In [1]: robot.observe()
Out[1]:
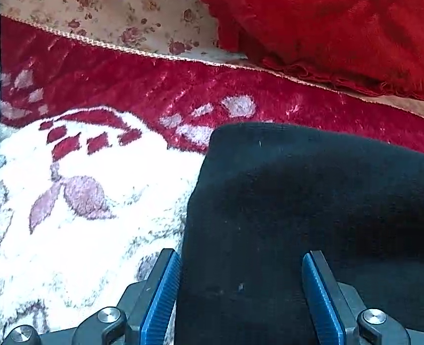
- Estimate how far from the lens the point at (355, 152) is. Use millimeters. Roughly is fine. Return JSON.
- {"estimate_mm": 138}
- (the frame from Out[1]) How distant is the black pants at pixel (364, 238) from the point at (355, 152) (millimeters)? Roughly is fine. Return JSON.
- {"estimate_mm": 42}
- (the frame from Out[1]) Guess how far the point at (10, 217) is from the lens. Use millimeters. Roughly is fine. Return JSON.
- {"estimate_mm": 202}
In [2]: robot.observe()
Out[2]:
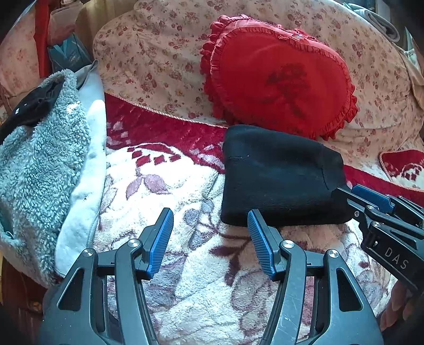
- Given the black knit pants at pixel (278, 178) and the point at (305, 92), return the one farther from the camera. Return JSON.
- {"estimate": "point at (305, 92)"}
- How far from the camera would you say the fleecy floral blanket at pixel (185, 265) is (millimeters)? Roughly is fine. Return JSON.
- {"estimate_mm": 168}
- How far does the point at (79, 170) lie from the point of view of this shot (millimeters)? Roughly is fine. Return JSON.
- {"estimate_mm": 228}
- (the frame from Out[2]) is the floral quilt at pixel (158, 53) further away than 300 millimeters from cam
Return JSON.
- {"estimate": true}
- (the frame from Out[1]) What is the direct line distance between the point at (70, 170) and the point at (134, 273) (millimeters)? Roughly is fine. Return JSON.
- {"estimate_mm": 112}
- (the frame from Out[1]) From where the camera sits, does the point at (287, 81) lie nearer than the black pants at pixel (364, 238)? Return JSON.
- {"estimate": false}
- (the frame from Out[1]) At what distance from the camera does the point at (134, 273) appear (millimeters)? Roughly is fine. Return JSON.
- {"estimate_mm": 160}
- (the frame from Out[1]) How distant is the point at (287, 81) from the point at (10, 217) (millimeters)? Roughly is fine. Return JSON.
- {"estimate_mm": 271}
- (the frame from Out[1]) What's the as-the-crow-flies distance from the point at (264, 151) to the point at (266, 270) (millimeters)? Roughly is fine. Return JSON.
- {"estimate_mm": 59}
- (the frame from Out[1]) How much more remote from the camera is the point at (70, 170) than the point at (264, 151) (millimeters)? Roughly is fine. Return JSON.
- {"estimate_mm": 75}
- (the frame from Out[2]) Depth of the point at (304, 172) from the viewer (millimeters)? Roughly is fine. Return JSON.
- {"estimate_mm": 200}
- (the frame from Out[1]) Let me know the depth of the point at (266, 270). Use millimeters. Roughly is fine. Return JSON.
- {"estimate_mm": 126}
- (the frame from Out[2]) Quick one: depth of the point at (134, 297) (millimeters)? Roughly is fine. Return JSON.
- {"estimate_mm": 43}
